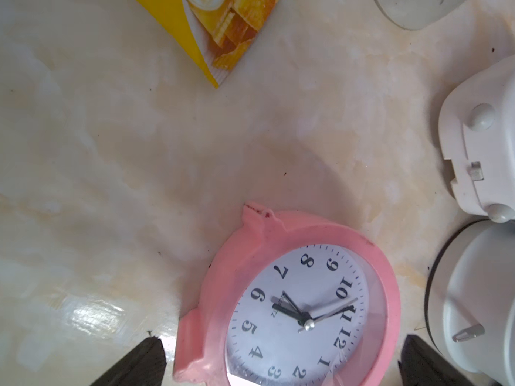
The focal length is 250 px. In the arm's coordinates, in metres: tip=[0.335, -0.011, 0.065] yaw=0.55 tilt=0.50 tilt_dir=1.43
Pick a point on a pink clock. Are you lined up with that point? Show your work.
Pink clock: pixel (288, 334)
Where the gripper would land: (263, 323)
Gap right in the image ≈ 0.013 m
Gap up in the image ≈ -0.008 m
Image right, in the arm's axes = (cos(yaw), sin(yaw)) = (cos(0.55), sin(0.55)) = (0.853, 0.523)
Image up, in the arm's axes = (-sin(yaw), cos(yaw)) = (-0.523, 0.853)
Move = gap right · image right + gap up · image up = 0.013 · (0.853, 0.523) + (-0.008) · (-0.523, 0.853) = (0.015, 0.000) m
New position = tip + move = (0.335, -0.011) + (0.015, 0.000) = (0.350, -0.011) m
Length of the move = √(0.015² + 0.000²) = 0.015 m
Lined up (within 0.02 m)? 0.015 < 0.02, so yes
